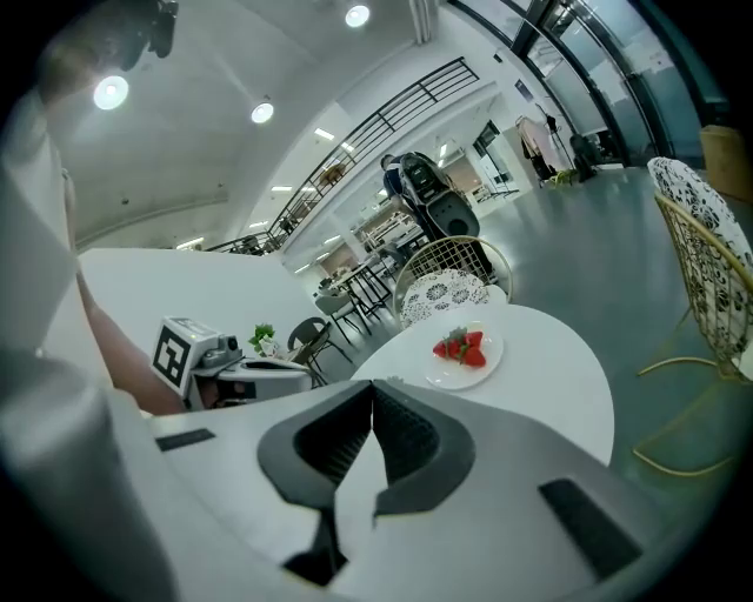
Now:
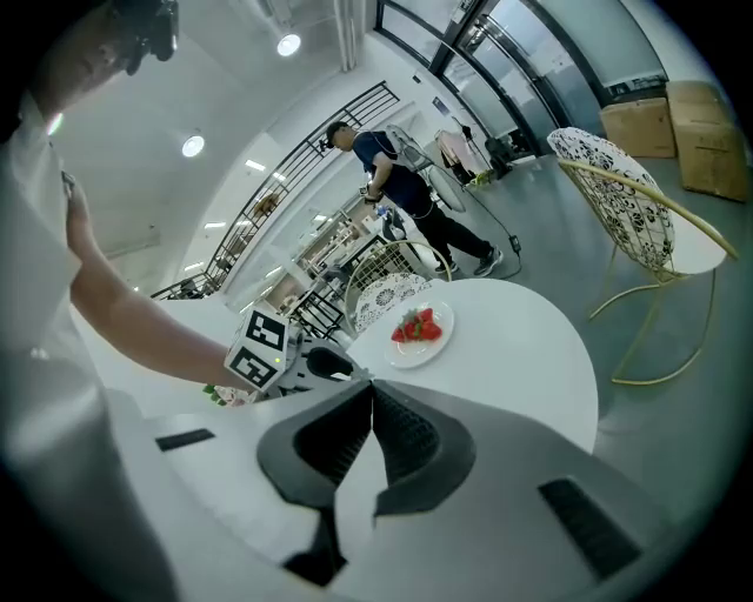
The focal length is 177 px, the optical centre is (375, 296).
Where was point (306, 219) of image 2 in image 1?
[370, 192]
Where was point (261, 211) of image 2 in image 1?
[327, 179]
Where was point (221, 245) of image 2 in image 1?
[286, 208]
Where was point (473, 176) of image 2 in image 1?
[554, 173]
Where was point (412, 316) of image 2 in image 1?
[459, 335]
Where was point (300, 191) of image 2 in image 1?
[368, 163]
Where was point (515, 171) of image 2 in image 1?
[600, 177]
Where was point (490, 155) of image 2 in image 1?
[574, 153]
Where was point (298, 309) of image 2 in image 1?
[349, 280]
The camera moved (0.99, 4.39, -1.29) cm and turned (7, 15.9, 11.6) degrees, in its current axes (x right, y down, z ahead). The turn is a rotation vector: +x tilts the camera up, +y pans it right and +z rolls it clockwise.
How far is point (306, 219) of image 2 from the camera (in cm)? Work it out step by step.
In image 1: (370, 192)
Lens distortion: too large to triangulate
Depth ≈ 433.8 cm
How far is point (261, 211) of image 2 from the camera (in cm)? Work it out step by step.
In image 1: (327, 179)
Lens distortion: too large to triangulate
Depth ≈ 420.4 cm
